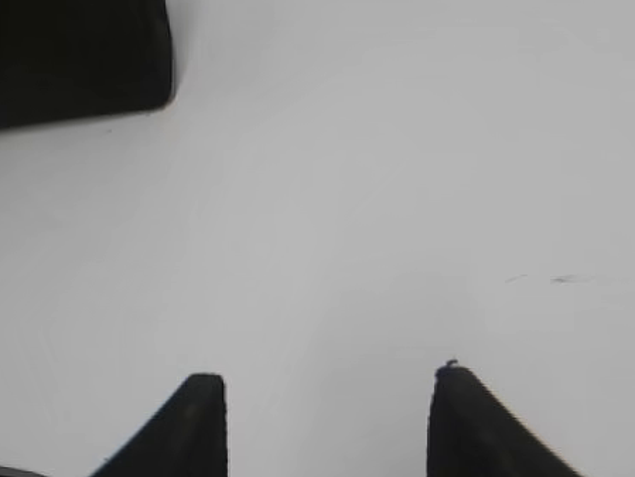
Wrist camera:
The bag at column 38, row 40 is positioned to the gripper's left.
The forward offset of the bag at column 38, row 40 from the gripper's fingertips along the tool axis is 295 mm.
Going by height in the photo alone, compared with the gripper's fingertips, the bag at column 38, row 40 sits higher.
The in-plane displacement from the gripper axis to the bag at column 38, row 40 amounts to 149 mm left and 37 mm up.
